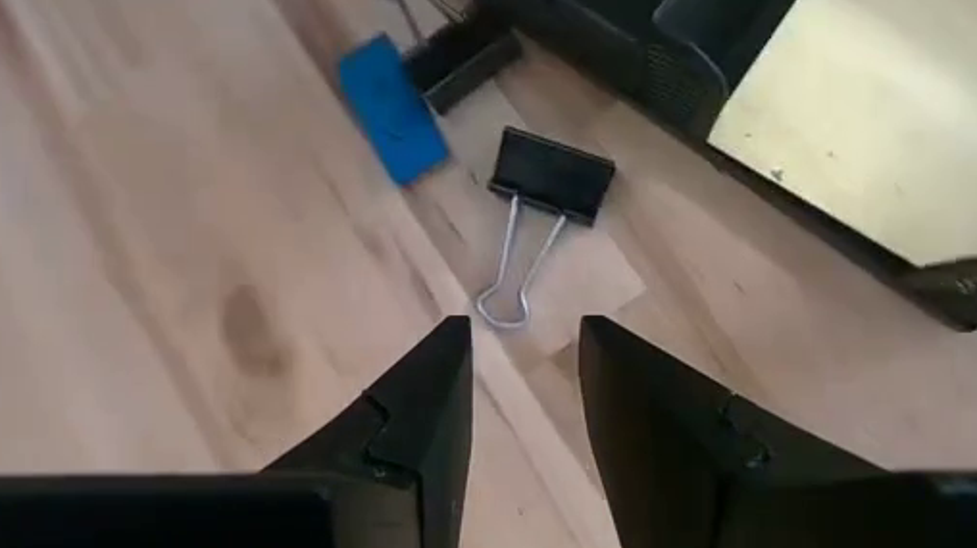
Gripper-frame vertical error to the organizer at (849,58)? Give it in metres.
It's 0.041 metres up in the gripper's frame.
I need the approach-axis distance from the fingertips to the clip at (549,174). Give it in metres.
0.074 metres along the approach axis.
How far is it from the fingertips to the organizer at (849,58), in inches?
About 4.9 inches from the organizer at (849,58).
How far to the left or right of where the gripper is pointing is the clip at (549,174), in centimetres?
Looks like 1.1 centimetres right.
